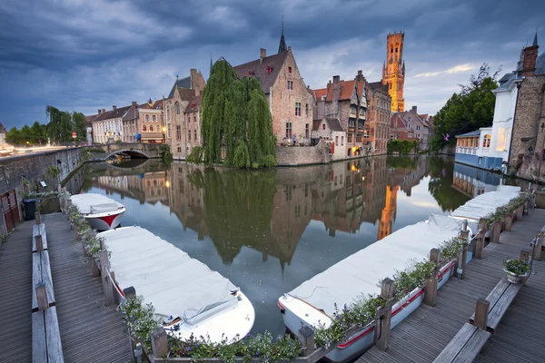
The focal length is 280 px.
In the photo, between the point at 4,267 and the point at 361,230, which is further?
the point at 361,230

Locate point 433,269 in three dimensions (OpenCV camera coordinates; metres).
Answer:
(3.47, 1.90, 6.04)

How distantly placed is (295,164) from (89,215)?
2711 centimetres

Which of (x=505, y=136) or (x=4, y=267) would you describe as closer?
(x=4, y=267)

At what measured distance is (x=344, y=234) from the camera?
1222cm

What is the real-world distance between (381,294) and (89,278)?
22.2ft

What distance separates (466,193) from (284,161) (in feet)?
66.8

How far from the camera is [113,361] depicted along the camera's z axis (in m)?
4.42

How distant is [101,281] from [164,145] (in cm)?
4885

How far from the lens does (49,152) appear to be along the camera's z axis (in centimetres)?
2011

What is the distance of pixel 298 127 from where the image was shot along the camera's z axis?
41156mm

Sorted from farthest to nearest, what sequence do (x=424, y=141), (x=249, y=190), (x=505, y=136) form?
(x=424, y=141), (x=505, y=136), (x=249, y=190)

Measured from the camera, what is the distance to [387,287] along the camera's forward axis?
4906mm

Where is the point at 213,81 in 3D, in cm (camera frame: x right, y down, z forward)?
(-646, -1106, 3095)

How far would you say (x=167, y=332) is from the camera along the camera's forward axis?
14.7ft

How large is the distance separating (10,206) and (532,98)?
122 feet

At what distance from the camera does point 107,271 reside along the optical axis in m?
5.85

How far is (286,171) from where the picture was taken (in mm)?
31922

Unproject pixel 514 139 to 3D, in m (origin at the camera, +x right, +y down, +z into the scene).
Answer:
(22.94, -4.00, 26.61)

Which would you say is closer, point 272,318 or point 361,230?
point 272,318

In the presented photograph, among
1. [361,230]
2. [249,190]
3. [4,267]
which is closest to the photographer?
[4,267]

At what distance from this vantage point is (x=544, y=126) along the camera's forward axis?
71.4ft

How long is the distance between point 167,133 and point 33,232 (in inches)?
1704
